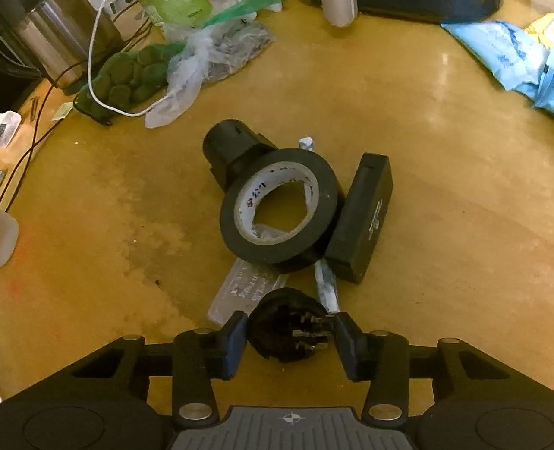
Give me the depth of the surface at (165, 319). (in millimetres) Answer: 201
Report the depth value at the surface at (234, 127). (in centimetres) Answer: 20.7
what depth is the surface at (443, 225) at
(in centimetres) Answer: 17.4
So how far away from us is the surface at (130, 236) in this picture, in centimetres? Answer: 24.5
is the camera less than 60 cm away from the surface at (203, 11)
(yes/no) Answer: yes
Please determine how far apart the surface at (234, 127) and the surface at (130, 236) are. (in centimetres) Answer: 12.2
